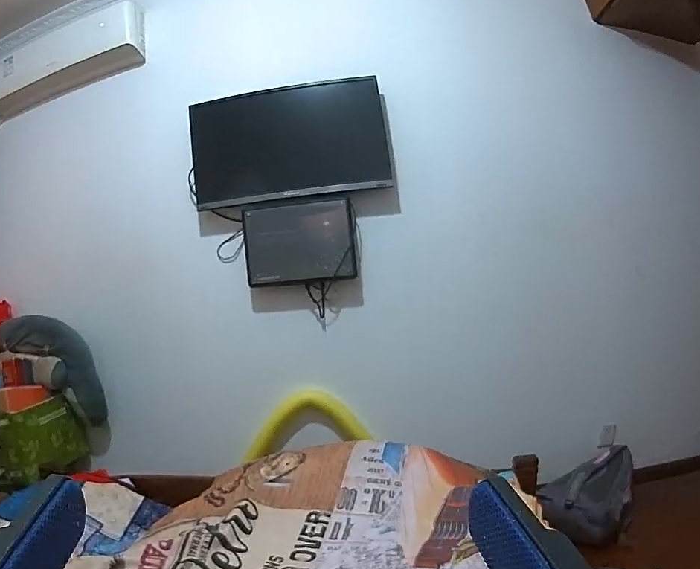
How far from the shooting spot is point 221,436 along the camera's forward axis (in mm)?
1716

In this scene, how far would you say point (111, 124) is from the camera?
173.1cm

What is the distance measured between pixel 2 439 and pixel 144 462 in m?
0.640

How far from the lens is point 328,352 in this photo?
1703 mm

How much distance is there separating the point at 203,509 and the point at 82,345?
46.38 inches

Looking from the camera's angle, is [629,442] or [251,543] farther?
[629,442]

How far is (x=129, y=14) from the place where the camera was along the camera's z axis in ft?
5.221

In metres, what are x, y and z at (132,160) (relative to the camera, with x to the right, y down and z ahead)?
(-0.880, -0.549, 1.728)

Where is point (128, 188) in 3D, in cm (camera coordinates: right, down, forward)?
(-89.5, -42.5, 172.8)

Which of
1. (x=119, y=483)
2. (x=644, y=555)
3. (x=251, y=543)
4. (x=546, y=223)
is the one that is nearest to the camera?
(x=251, y=543)

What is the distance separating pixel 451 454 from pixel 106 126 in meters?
1.996

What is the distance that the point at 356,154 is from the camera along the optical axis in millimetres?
1615

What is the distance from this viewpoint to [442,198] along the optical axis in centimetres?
168.1

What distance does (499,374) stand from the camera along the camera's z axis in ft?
5.529

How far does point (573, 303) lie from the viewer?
5.486ft

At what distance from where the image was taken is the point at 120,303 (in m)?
1.727

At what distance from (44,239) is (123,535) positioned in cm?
145.0

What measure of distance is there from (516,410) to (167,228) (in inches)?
61.10

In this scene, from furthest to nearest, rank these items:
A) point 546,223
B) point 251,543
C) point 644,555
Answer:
point 546,223 → point 644,555 → point 251,543

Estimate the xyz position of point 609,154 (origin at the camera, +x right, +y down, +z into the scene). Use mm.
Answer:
(1094, -572, 1655)

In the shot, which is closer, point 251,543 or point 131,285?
point 251,543

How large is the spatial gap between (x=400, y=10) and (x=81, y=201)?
157.7 cm

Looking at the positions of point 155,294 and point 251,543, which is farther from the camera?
point 155,294
